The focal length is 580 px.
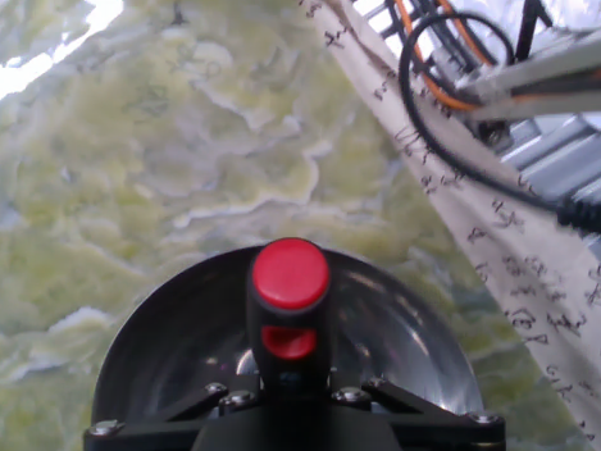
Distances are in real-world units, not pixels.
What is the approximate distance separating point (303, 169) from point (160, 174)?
0.417 feet

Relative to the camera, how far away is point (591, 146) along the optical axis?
19.61 inches

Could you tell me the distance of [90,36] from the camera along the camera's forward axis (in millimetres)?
503

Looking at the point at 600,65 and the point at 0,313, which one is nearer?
the point at 600,65

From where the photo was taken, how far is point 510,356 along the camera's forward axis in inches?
20.53

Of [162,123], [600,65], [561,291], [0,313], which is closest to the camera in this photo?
[600,65]

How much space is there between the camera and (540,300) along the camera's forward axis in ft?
1.639

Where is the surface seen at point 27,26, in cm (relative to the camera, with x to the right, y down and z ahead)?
(-23.7, -17.3, 50.5)

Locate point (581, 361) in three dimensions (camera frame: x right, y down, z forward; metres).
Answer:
(0.241, 0.117, 0.500)

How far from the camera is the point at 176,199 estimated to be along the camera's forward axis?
52.0 centimetres

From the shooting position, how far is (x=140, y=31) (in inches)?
19.69

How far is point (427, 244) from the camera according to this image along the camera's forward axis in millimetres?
512

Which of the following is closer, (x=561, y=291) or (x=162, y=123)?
(x=561, y=291)

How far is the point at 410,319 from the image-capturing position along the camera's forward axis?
1.370 ft

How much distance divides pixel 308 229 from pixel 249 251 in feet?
0.404

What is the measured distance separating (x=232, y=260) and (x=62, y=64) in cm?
25.1

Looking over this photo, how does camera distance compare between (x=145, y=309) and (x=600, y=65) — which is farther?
(x=145, y=309)

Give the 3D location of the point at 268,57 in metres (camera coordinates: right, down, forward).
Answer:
(-0.027, -0.145, 0.497)

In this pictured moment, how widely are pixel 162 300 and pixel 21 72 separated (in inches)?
10.12

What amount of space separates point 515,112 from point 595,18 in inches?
7.40

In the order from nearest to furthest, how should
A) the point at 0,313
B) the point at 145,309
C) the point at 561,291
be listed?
the point at 145,309, the point at 561,291, the point at 0,313

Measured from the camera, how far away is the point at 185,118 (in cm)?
50.9

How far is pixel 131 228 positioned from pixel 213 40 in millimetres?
182
